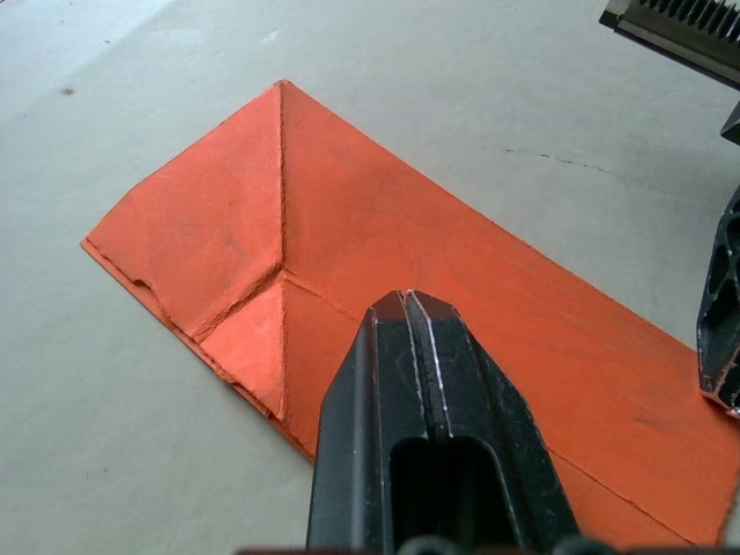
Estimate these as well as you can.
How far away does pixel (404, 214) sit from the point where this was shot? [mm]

118 mm

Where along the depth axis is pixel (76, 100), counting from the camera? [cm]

14.5 cm

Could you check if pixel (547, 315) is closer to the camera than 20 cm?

Yes

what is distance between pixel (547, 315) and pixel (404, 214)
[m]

0.043 m

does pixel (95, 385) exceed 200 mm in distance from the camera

No

